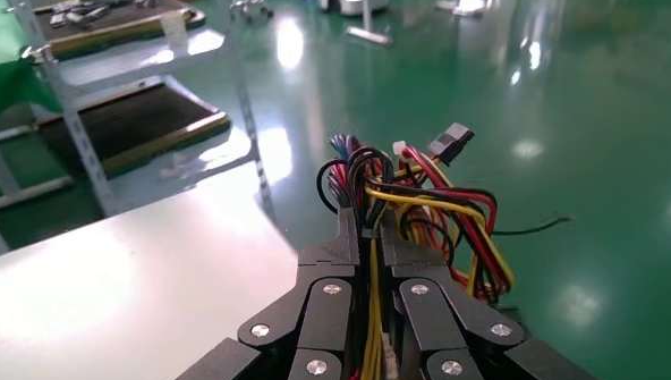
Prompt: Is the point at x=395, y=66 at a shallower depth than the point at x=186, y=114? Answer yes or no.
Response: no

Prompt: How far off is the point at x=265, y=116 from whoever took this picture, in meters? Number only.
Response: 2.87

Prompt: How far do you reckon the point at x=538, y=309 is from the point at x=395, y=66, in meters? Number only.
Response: 2.20

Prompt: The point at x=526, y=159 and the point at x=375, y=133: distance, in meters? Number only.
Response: 0.75

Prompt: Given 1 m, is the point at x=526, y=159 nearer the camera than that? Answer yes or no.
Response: no

